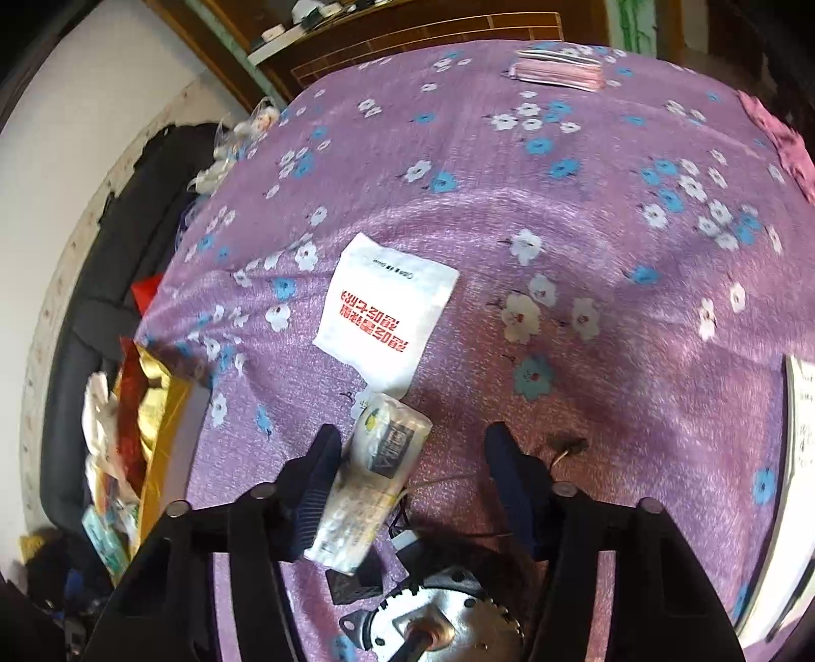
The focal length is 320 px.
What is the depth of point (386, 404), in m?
0.117
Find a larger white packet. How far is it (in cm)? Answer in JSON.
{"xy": [386, 300], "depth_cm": 17.3}
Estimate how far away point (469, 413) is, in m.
0.152
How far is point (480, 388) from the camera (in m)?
0.154
